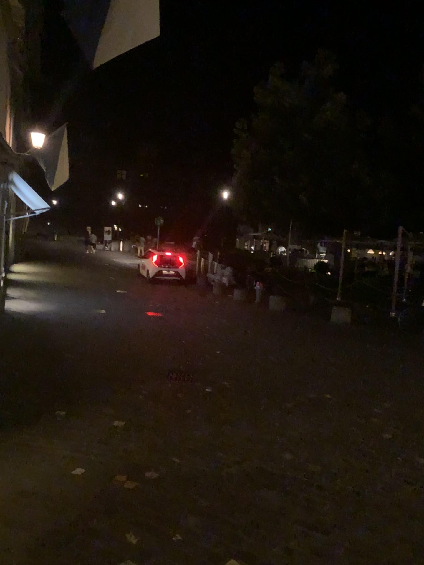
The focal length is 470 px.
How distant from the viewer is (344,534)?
279 cm

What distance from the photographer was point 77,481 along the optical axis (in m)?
3.16

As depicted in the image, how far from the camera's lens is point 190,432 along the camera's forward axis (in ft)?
13.7

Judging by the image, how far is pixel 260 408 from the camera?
496cm

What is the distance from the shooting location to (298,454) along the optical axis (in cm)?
386

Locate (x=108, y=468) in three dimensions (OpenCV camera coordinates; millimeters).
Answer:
(-742, 1381, 3393)

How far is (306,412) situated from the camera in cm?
489

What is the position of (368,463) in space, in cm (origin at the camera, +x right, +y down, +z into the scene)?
(127, 150, 379)

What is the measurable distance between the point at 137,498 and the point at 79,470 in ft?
1.87

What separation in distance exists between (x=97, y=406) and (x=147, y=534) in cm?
219

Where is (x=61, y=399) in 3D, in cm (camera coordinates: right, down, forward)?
(-150, 124, 473)

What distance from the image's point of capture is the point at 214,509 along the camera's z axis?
2.93 metres

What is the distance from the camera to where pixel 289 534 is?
274 cm

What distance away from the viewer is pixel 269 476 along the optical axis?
343 centimetres
